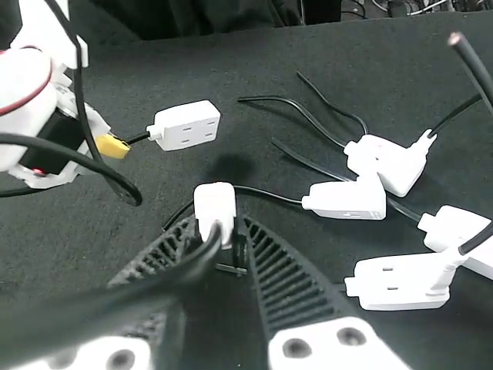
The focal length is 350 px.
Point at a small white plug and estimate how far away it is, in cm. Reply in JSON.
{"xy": [360, 200], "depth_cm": 24.4}
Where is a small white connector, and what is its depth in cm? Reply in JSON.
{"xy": [183, 126], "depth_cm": 27.6}
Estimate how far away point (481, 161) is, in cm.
25.5
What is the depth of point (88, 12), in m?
0.413
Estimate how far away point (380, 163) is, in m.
0.248
